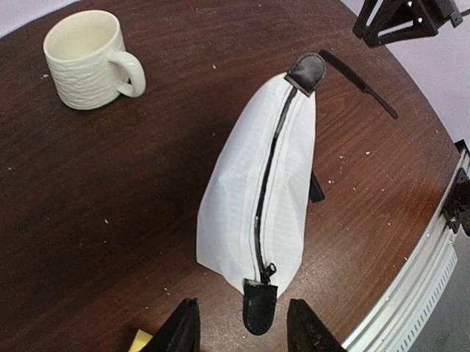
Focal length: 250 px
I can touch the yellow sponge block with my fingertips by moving 10.0 cm left, 13.0 cm down and 5.4 cm forward.
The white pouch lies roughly 10.3 cm from the fingertips.
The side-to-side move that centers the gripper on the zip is 1.8 cm right.
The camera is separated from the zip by 17.1 cm.
